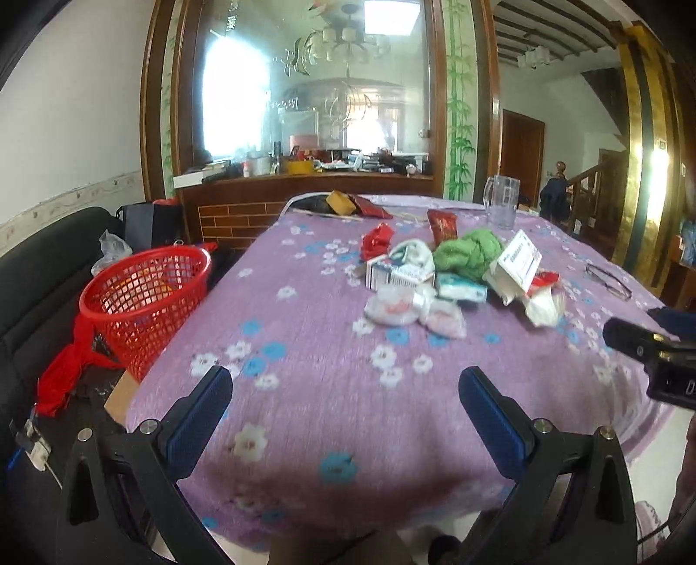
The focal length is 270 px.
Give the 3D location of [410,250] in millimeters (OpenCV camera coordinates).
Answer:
(81, -49, 327)

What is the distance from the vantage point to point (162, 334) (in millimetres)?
249

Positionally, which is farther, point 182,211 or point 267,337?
point 182,211

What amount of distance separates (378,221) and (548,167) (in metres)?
5.258

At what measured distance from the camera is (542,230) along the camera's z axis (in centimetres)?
64.6

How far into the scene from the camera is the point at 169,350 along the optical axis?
20.7 cm

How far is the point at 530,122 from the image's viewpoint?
325.5 centimetres

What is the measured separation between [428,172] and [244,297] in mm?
978

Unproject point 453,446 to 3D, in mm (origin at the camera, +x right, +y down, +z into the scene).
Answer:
(68, 99, 138)

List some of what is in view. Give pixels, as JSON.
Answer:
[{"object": "red basket", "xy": [144, 299]}]

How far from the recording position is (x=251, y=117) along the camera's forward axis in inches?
42.13

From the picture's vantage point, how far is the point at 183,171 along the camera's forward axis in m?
1.063

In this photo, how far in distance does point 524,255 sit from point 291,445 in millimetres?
323

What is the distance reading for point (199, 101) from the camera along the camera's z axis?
3.337ft

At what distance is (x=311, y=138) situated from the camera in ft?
3.559

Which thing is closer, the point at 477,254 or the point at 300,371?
the point at 300,371

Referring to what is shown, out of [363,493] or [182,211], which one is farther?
[182,211]

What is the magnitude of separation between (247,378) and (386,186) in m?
0.958
